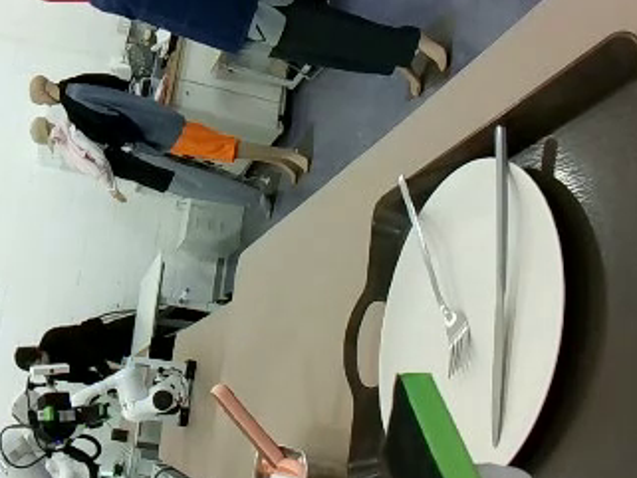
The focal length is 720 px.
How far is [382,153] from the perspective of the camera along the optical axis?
32.05 inches

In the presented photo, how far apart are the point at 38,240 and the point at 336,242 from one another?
14.051ft

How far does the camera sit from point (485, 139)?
0.557 metres

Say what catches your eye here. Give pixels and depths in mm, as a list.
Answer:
- plate (471, 312): 550 mm

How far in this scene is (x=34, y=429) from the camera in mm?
1208

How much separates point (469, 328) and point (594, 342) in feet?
0.438

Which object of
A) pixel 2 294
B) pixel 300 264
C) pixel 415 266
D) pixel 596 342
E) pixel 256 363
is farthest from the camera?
pixel 2 294

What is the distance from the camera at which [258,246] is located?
4.207 ft

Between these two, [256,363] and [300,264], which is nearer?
[300,264]

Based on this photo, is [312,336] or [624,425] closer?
[624,425]

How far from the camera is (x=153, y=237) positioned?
204.99 inches

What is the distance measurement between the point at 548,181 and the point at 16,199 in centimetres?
473.0

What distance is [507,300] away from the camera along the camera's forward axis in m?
0.501

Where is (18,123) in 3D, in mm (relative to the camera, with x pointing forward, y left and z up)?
(4740, 2107, 812)

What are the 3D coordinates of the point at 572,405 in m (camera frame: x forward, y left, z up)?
(0.432, -0.163, -0.105)

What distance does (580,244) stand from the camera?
0.457 meters

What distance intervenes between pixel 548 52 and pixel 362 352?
36.9 centimetres

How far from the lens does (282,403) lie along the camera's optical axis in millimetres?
972
